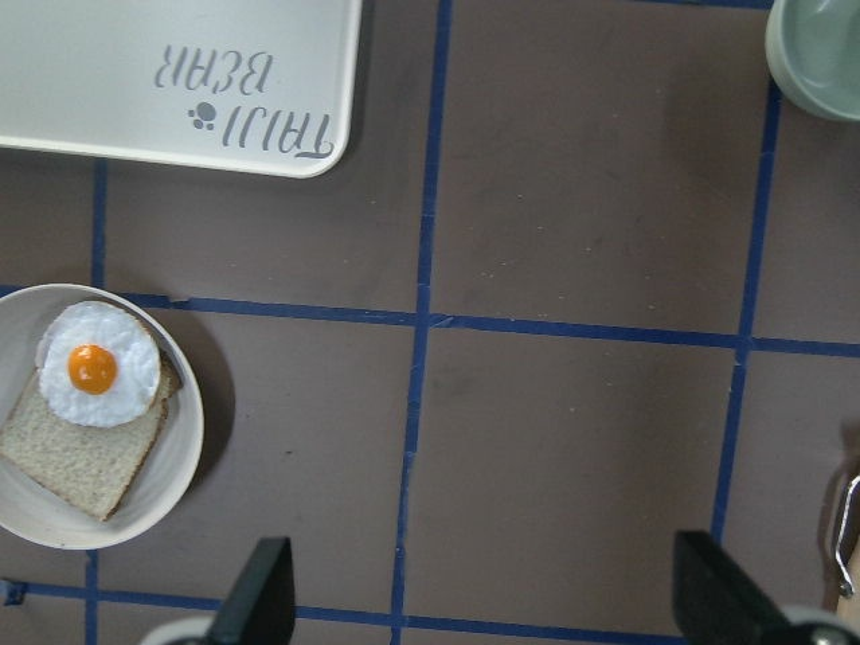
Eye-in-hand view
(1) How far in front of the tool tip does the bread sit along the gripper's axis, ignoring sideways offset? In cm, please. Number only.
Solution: 30.0
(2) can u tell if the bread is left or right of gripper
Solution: left
